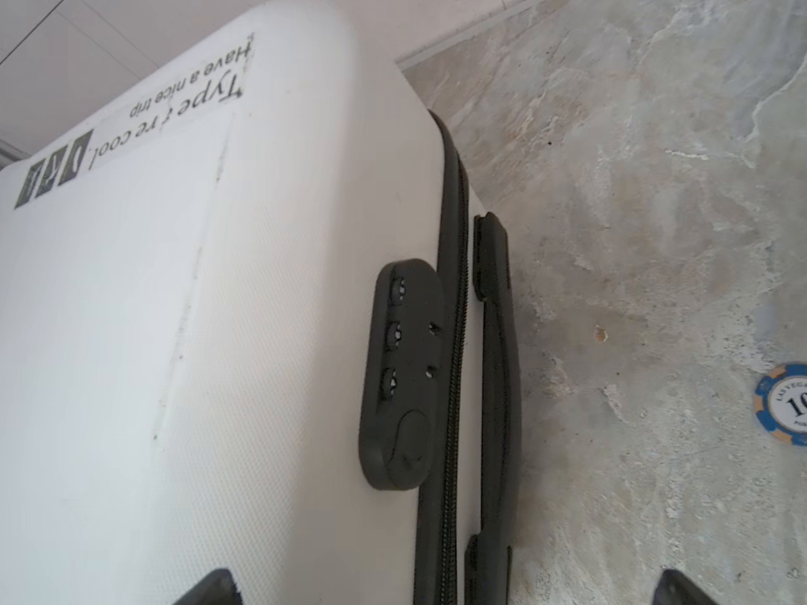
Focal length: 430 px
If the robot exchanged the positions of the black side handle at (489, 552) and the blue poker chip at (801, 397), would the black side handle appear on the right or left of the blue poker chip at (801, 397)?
right

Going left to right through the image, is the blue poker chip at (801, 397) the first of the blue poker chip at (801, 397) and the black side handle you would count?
no

